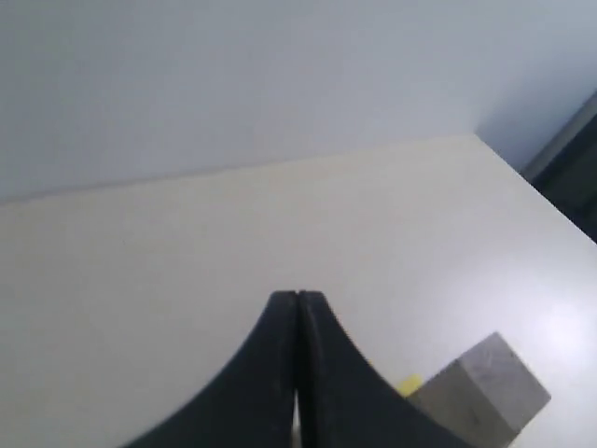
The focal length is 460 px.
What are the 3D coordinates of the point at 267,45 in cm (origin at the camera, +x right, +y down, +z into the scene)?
(-3.1, -16.4, 47.9)

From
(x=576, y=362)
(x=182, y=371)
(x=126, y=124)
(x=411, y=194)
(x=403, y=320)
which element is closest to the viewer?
(x=182, y=371)

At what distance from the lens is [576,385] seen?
573 mm

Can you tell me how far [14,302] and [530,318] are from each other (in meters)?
0.61

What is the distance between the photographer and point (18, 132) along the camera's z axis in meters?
0.39

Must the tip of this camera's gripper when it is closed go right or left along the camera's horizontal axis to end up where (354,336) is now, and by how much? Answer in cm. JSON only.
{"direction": "right", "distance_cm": 6.2}

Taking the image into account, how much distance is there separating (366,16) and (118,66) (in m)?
0.29

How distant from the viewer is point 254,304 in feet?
1.58

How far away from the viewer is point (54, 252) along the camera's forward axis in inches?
17.35

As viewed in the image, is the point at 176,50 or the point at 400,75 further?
the point at 400,75

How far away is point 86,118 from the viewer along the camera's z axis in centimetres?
41.4

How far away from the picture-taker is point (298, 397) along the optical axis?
102mm

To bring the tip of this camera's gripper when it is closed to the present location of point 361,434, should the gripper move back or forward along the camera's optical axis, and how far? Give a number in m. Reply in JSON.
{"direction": "back", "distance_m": 0.059}

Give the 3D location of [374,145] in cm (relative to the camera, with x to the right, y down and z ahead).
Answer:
(13.1, -9.7, 77.1)

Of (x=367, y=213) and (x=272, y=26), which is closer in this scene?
(x=272, y=26)

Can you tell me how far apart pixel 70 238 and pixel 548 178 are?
5.180 feet

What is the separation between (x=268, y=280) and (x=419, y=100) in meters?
0.41

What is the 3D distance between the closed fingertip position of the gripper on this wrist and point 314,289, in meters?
0.41

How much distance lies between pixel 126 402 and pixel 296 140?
0.38 m

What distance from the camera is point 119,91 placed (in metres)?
0.41

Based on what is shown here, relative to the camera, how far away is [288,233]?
574 millimetres

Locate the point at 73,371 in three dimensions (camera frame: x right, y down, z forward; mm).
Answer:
(-182, 137, 378)

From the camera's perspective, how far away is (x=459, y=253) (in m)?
0.68

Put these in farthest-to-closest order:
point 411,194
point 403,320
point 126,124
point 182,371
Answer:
point 411,194 → point 403,320 → point 126,124 → point 182,371

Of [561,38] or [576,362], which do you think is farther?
[561,38]

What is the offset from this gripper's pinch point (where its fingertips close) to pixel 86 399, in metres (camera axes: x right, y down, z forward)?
(-0.168, 0.124, 0.247)

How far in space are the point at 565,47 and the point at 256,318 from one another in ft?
2.78
